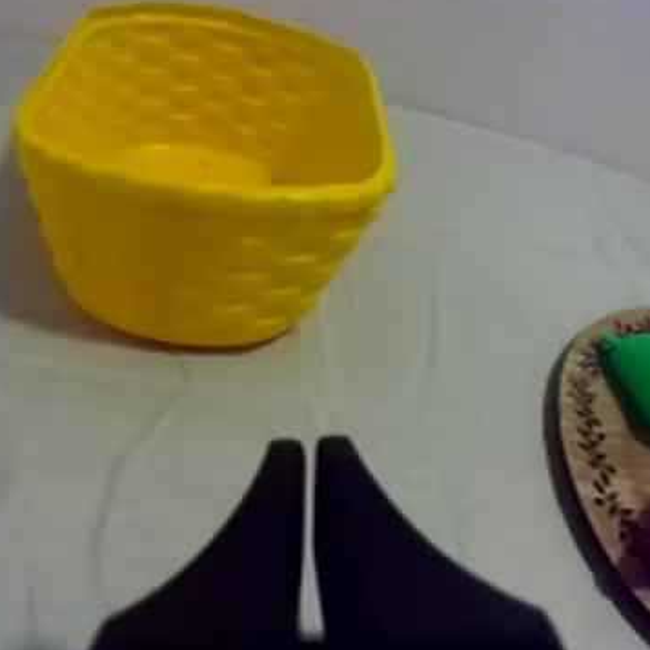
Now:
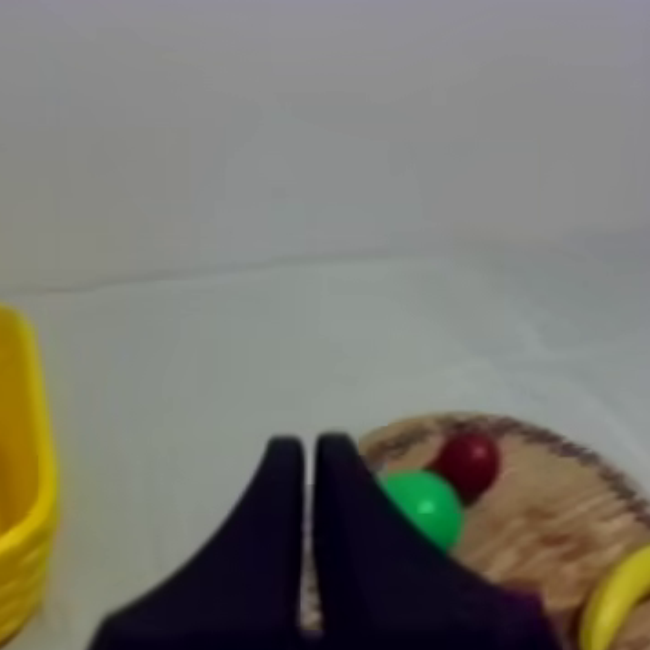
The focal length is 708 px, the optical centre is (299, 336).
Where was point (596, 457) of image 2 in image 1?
out of view
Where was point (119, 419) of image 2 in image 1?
[406, 213]
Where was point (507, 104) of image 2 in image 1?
out of view
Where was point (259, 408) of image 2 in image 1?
[543, 254]
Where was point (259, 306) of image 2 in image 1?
[552, 179]
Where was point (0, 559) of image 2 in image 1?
[312, 212]
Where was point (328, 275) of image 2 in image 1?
[617, 182]
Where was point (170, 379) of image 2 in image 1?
[461, 201]
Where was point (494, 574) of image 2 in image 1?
out of view
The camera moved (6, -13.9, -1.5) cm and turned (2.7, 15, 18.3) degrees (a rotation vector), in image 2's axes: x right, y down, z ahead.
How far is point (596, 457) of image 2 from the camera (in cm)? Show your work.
In image 1: out of view, so can't triangulate
Depth by eye ≈ 59.7 cm
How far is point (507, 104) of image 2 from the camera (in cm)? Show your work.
In image 1: out of view, so can't triangulate
Depth by eye ≈ 77.9 cm
